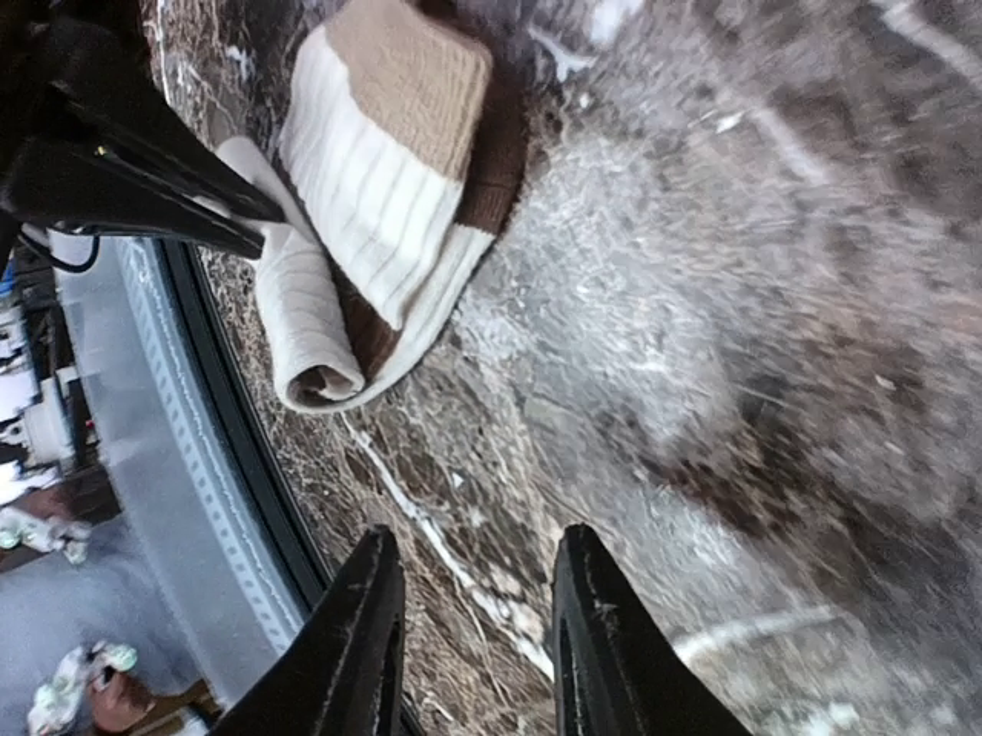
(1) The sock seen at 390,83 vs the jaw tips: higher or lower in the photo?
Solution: higher
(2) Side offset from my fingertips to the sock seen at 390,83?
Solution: 2.1 cm to the left
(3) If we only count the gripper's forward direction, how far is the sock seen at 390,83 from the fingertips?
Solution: 7.1 cm
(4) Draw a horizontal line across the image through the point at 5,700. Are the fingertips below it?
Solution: no
